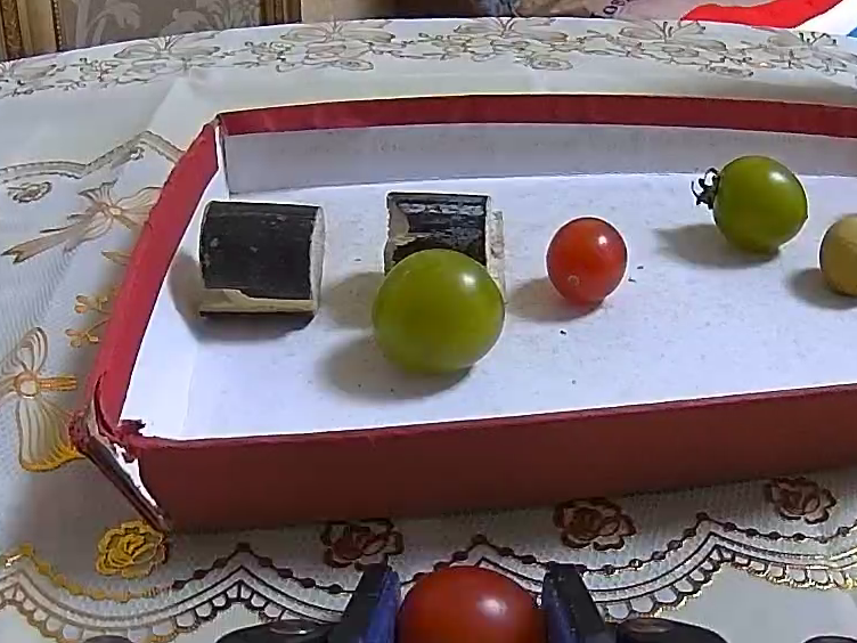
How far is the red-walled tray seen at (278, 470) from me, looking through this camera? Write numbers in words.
Seventeen centimetres.
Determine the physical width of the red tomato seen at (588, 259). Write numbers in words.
Three centimetres.
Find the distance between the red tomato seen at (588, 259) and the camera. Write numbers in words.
Twenty-six centimetres.
